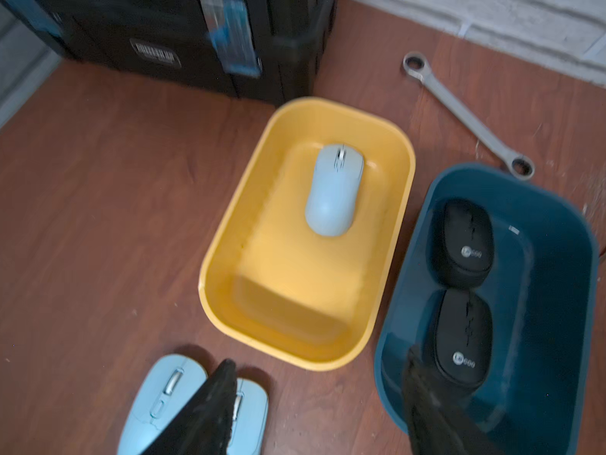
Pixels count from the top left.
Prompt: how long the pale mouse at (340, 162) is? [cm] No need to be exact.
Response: 11 cm

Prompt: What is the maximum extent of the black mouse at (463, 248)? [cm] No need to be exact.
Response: 9 cm

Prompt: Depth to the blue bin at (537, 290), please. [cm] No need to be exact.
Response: 28 cm

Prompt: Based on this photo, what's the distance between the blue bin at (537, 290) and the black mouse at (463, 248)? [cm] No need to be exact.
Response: 10 cm

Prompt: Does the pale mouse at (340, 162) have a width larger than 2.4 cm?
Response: Yes

